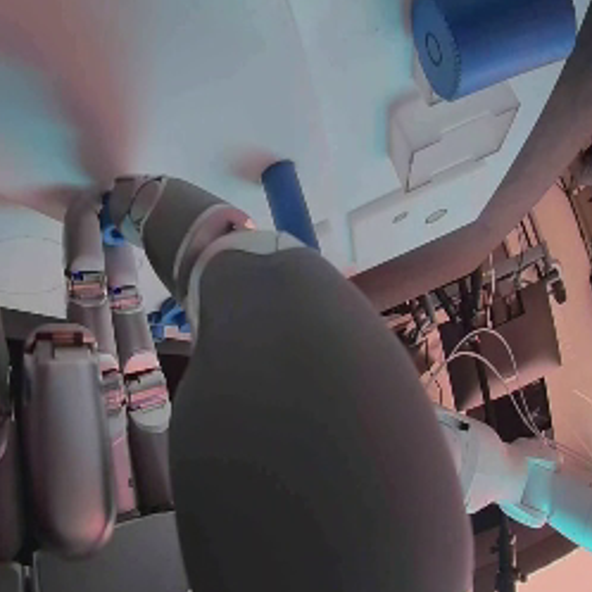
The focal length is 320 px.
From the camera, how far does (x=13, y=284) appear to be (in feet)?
0.47

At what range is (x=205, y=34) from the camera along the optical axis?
8.6 cm

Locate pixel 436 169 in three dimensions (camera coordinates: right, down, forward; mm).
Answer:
(84, -58, 181)

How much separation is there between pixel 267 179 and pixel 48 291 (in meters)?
0.16

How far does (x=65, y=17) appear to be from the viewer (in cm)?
5.7

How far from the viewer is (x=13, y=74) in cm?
5.8

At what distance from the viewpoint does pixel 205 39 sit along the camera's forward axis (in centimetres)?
8.7

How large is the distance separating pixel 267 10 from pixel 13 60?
77 millimetres

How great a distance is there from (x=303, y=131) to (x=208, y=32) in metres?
0.07

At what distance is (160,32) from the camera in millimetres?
78

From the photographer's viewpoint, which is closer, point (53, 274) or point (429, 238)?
point (53, 274)

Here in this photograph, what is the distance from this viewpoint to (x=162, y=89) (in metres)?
0.09

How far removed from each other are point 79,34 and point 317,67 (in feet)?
0.28

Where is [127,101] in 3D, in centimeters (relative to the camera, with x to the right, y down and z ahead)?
(-5.3, -5.4, 9.0)

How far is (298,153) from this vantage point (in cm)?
15.6

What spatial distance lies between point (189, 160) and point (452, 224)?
1.031 feet

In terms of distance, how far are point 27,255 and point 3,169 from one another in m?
0.07

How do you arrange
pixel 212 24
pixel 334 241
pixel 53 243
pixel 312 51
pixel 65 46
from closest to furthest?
pixel 65 46
pixel 212 24
pixel 312 51
pixel 53 243
pixel 334 241

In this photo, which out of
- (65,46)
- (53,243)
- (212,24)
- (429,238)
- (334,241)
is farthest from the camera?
(429,238)

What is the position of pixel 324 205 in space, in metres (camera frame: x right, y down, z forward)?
(0.020, -0.047, 0.210)

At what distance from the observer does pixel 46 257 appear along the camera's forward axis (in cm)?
14.0

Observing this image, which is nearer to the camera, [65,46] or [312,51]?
[65,46]
